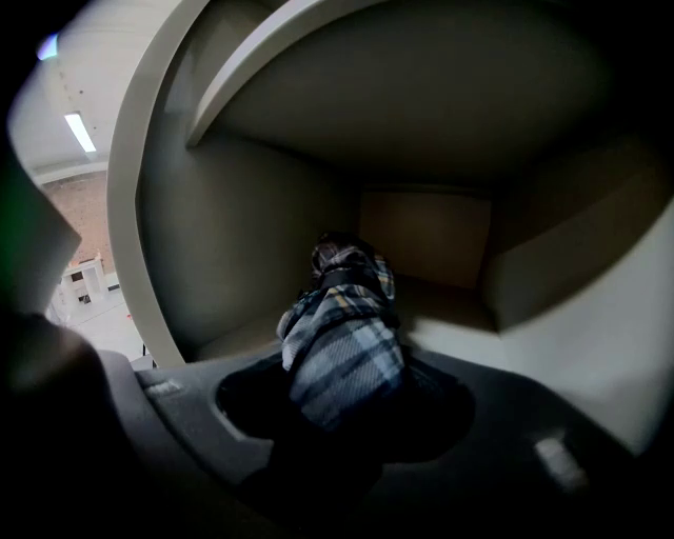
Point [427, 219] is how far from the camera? About 31.9 centimeters.
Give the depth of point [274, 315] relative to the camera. Depth: 19.4 centimeters.
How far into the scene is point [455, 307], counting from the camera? Point [455, 307] sits about 22.4 centimeters away.
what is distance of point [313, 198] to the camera 24.1 centimeters, roughly.
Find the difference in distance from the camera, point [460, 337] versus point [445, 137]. By about 6.0 centimeters.
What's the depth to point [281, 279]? Point [281, 279] sits about 21.7 centimeters away.
